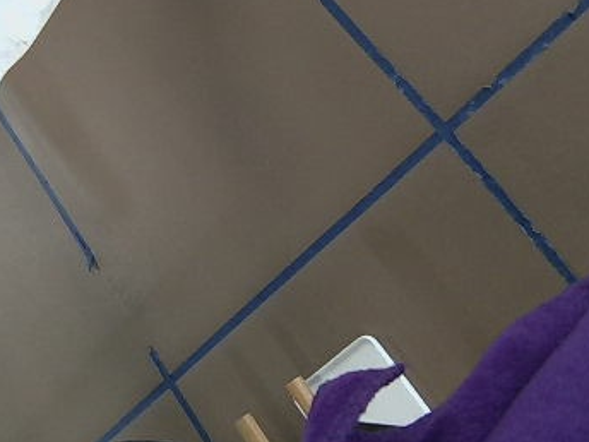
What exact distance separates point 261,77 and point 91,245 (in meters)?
0.295

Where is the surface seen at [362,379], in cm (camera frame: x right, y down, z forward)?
(2.1, 5.0, 25.8)

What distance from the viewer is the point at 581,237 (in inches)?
24.42

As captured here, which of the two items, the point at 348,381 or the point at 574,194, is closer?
the point at 348,381

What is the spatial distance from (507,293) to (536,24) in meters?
0.211

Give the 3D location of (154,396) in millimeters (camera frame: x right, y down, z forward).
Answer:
(-153, 191, 867)

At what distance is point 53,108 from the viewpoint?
885 mm

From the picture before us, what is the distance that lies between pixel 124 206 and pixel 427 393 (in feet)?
1.212

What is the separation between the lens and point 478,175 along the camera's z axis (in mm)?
652

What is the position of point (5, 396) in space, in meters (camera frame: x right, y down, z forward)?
(-0.369, 0.225, 0.999)

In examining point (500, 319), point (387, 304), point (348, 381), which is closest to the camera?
point (348, 381)

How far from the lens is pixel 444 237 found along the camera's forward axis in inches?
26.56

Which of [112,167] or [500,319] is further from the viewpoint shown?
[112,167]

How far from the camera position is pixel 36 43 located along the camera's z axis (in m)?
0.885

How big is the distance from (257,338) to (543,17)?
0.391 meters

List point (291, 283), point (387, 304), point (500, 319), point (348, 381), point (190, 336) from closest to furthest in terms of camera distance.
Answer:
point (348, 381) → point (500, 319) → point (387, 304) → point (291, 283) → point (190, 336)

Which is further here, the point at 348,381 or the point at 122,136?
the point at 122,136

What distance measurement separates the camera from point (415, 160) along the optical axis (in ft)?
2.219

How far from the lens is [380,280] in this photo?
2.328 ft

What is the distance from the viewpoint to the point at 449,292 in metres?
0.679

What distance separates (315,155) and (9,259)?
456mm

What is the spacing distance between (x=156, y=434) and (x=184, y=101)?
0.366m

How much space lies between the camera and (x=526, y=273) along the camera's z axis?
645 mm
